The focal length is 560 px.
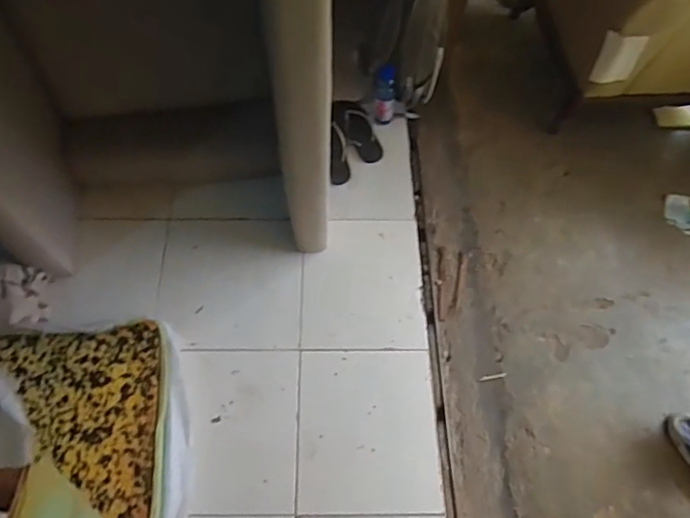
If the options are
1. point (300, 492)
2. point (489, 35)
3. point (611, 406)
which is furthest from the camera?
point (489, 35)

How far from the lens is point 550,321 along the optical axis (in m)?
1.546

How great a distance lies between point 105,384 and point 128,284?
1.528 feet

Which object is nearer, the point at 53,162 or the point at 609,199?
the point at 53,162

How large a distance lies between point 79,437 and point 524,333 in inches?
43.50

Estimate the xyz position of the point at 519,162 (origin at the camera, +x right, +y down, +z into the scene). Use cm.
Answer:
(57.1, -31.6, 182.1)

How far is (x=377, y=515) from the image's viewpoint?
50.93 inches

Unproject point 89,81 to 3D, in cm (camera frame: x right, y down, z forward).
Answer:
(-70.0, -48.7, 152.7)

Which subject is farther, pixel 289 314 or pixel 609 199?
pixel 609 199

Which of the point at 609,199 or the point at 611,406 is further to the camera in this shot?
the point at 609,199

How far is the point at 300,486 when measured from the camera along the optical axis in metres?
1.323

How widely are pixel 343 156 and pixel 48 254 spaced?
2.828 feet

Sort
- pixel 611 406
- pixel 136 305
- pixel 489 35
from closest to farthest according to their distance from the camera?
pixel 611 406 < pixel 136 305 < pixel 489 35

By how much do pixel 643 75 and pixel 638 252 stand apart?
0.495 m

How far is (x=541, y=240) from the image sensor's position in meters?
1.647

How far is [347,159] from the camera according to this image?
166.3 cm

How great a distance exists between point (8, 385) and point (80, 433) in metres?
0.182

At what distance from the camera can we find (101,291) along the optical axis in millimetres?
1581

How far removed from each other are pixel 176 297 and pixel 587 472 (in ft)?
3.772

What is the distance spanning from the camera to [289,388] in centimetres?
142.1

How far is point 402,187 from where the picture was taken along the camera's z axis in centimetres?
166.3

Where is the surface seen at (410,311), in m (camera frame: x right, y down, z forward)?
(0.175, 0.138, 1.479)

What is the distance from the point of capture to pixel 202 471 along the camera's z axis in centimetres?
129.4
